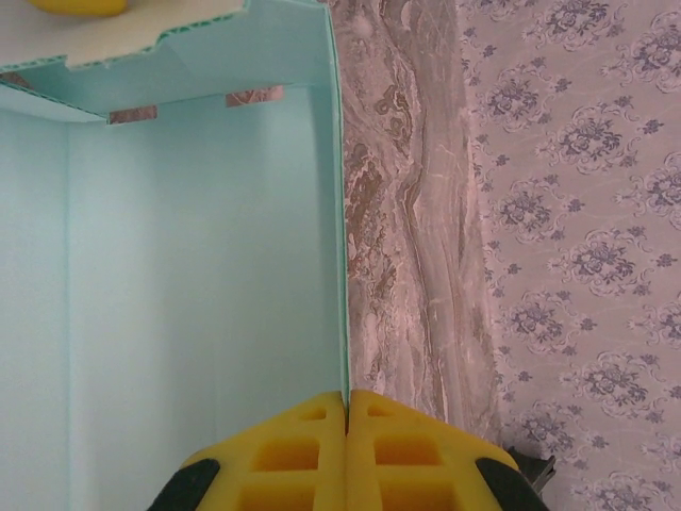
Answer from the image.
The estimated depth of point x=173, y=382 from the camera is 15.3 cm.
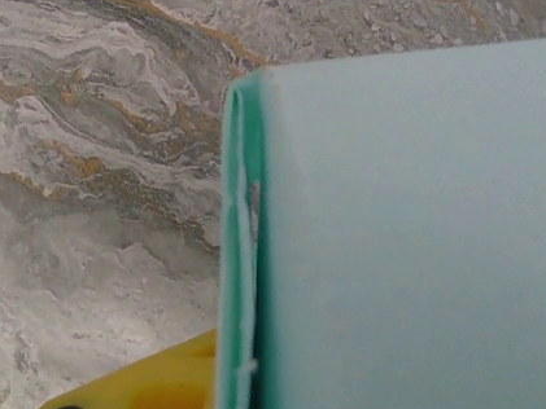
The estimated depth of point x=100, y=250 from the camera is 13.8 cm.
